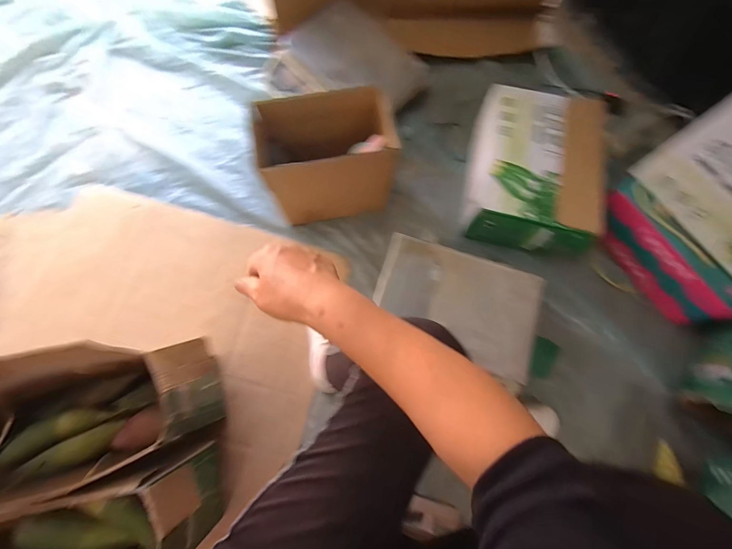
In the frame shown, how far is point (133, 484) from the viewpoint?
1.433 ft

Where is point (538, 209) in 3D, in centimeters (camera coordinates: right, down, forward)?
(37.1, -14.0, 69.7)

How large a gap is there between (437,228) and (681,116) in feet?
2.209

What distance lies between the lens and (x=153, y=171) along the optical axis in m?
0.861

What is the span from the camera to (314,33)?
815mm

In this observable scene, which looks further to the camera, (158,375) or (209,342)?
(209,342)

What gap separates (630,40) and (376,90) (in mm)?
927

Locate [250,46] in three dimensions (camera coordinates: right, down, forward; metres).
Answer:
(-0.350, -0.689, 0.981)

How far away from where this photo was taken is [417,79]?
2.952 feet

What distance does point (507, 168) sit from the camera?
731 millimetres

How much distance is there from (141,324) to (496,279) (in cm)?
81.5

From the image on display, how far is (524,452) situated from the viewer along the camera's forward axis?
0.193m

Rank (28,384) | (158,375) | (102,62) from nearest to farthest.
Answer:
(158,375), (28,384), (102,62)

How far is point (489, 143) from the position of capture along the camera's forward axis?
0.771 metres

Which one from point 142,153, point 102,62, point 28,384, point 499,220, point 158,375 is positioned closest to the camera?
point 158,375

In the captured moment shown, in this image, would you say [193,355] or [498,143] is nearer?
[193,355]

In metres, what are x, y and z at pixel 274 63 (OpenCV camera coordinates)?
(-0.245, -0.565, 0.869)

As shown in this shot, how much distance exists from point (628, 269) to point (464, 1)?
1042 millimetres

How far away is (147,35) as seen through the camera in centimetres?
104.3

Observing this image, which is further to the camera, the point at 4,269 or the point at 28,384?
the point at 4,269

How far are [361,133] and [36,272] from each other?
0.827 meters

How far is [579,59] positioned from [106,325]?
1478 mm

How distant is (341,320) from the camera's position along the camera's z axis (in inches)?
9.82
